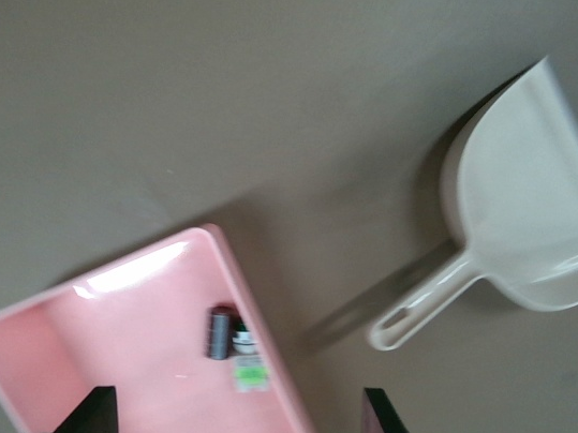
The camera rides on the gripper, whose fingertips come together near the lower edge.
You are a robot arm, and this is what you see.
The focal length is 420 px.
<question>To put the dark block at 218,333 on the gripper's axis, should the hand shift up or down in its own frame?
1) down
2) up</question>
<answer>1</answer>
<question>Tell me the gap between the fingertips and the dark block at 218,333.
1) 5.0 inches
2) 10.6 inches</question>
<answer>2</answer>
